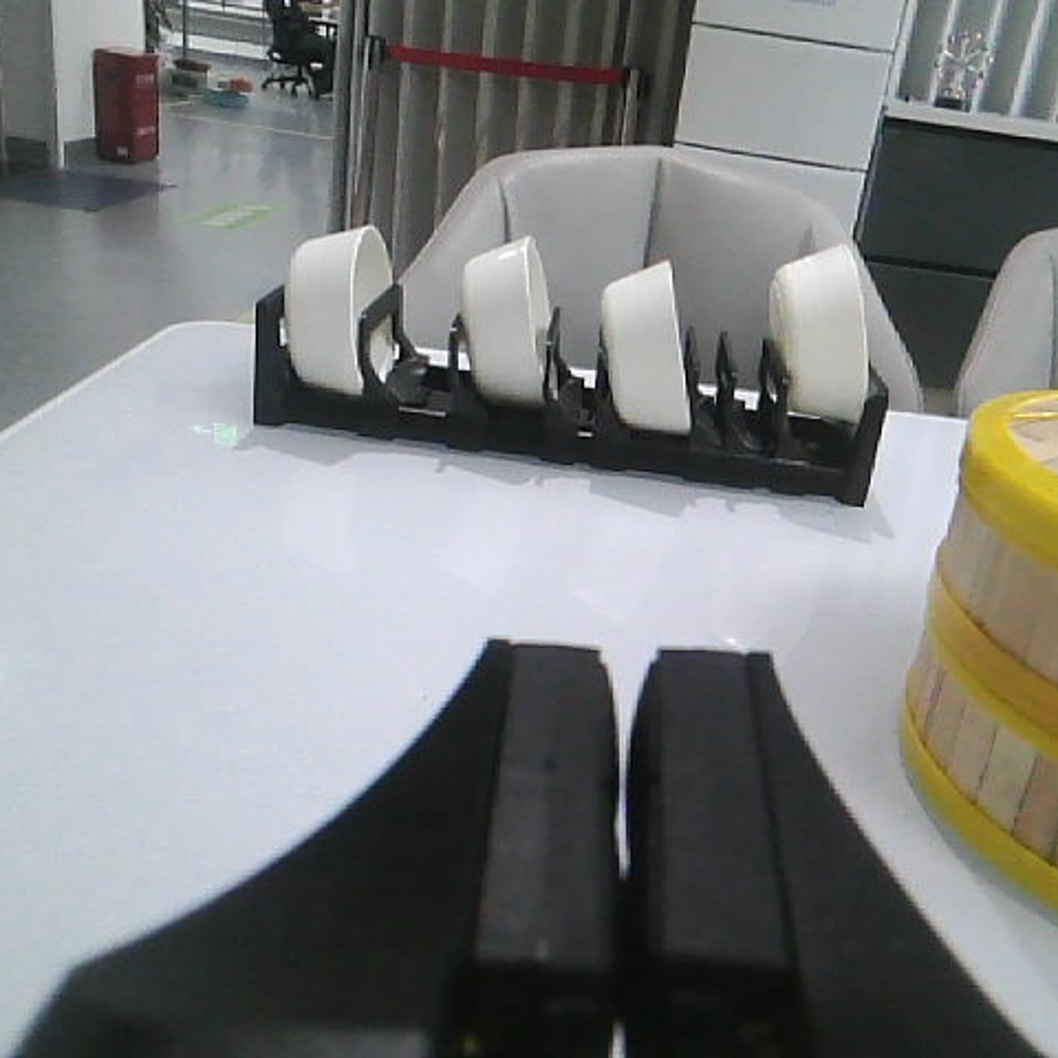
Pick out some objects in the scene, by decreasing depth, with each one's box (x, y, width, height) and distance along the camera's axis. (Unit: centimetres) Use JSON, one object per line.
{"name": "gray chair", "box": [401, 145, 520, 265], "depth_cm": 103.9}
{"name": "black cup rack", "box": [253, 284, 635, 223], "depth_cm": 72.4}
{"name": "white cup", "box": [769, 245, 99, 178], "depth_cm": 68.5}
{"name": "white cup", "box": [461, 236, 90, 172], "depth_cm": 68.1}
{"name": "white cup", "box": [602, 262, 90, 172], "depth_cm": 67.4}
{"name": "white cup", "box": [284, 227, 111, 168], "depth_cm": 67.4}

